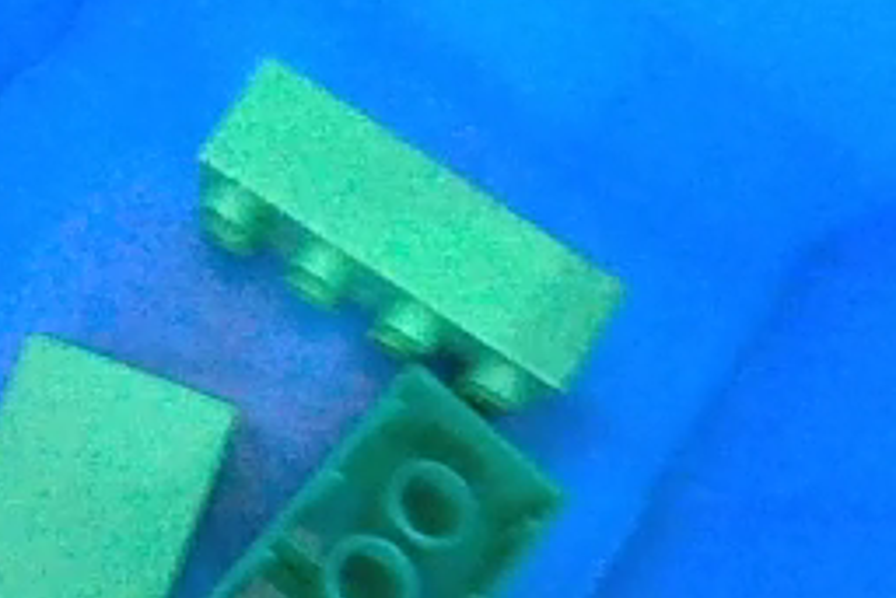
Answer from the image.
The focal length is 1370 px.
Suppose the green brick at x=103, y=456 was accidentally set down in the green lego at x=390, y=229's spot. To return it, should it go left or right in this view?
Left

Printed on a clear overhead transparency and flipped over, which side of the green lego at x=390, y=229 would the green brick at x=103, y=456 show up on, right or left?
Right

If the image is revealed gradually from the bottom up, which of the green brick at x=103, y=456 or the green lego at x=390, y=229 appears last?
The green lego

